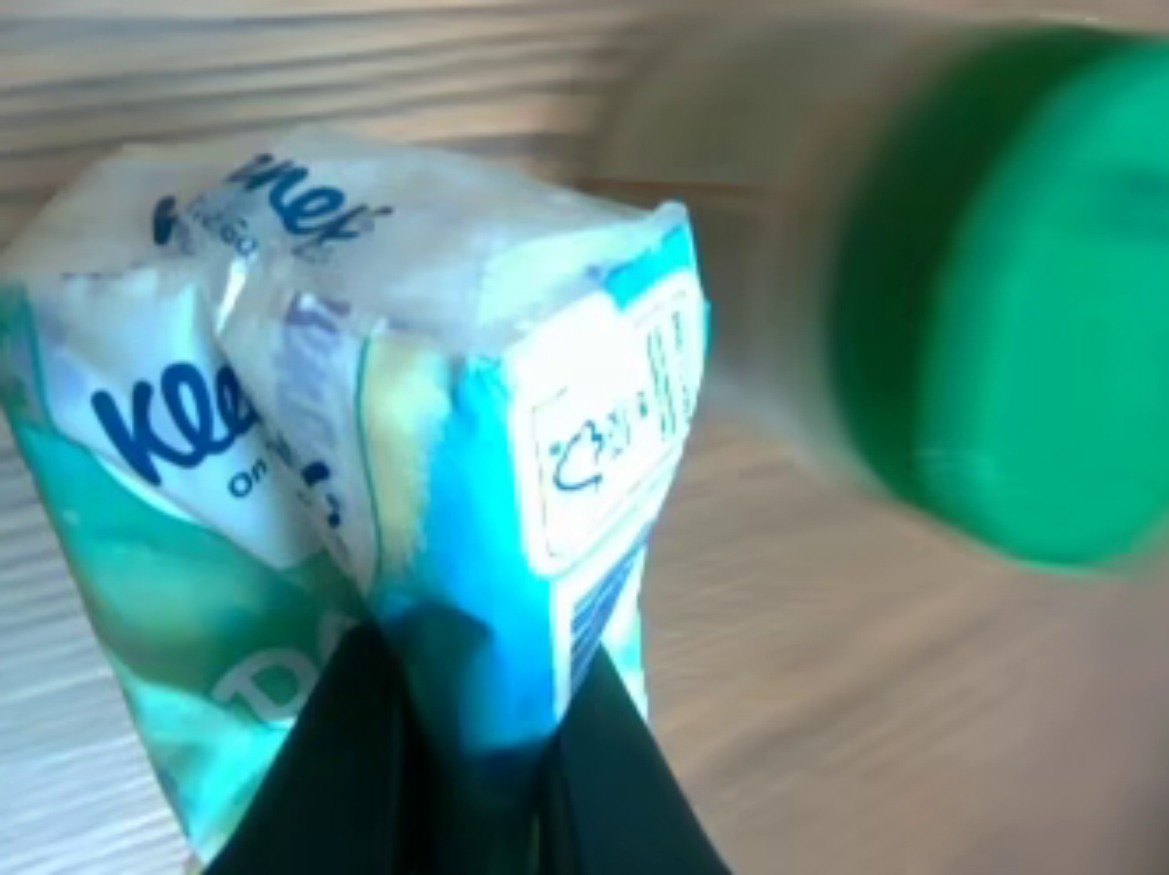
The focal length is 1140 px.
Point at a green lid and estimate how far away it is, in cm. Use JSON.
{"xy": [1093, 218], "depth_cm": 12.7}
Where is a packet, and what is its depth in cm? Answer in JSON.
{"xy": [344, 344], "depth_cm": 6.7}
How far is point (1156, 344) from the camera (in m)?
0.138
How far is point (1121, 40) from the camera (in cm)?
12.7
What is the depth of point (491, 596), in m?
0.068
